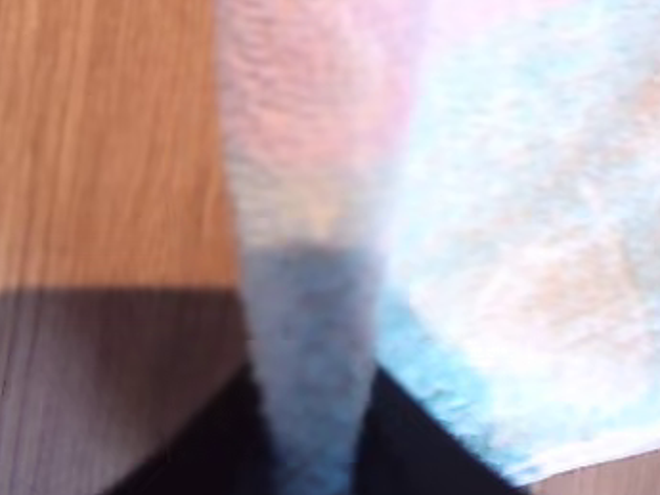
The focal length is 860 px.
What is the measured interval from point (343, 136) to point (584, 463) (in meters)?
0.072

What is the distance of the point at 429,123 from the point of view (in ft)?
0.434

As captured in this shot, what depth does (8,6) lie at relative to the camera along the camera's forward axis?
5.14 inches

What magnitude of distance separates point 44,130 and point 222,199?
3.0 cm

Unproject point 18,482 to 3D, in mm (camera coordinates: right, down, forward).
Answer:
(-49, 37, 138)

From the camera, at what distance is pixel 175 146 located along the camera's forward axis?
139 mm

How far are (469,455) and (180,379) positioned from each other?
0.060 m

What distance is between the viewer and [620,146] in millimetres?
141

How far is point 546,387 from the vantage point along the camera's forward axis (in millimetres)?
145

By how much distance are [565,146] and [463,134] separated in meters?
0.018

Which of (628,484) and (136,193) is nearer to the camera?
(136,193)

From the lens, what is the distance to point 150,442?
14.3cm

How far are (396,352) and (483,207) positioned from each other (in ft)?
0.086

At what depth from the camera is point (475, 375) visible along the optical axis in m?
0.140

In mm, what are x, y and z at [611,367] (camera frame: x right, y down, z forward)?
(47, 20, 147)

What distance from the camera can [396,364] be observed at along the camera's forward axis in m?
0.136

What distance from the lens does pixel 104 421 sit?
5.53 inches

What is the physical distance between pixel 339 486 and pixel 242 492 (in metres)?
0.022

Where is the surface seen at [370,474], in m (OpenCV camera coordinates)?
(0.005, 0.027, 0.107)

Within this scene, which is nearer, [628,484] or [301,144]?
[301,144]
